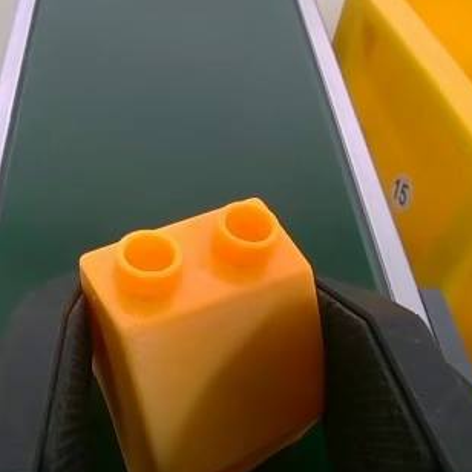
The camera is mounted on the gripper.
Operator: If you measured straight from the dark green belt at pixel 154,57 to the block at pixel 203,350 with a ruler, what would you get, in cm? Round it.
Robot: About 11 cm apart.
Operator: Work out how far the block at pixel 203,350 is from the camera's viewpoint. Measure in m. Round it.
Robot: 0.08 m.
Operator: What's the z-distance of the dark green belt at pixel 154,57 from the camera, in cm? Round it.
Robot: 17 cm from the camera.
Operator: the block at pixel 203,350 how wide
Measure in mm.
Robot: Around 35 mm across.
